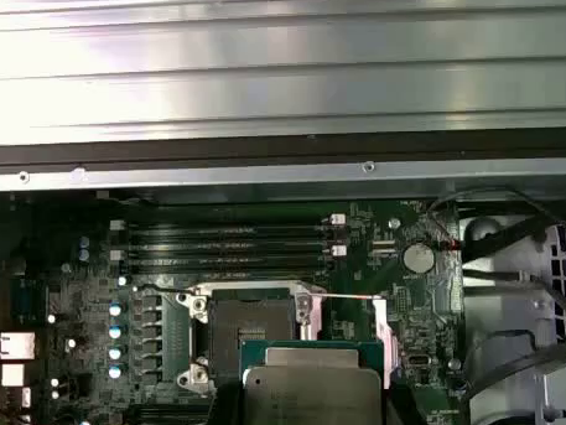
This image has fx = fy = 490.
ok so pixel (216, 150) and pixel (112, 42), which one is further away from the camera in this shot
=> pixel (112, 42)
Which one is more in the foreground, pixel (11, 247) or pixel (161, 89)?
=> pixel (11, 247)
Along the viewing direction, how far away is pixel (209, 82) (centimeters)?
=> 36.8 cm
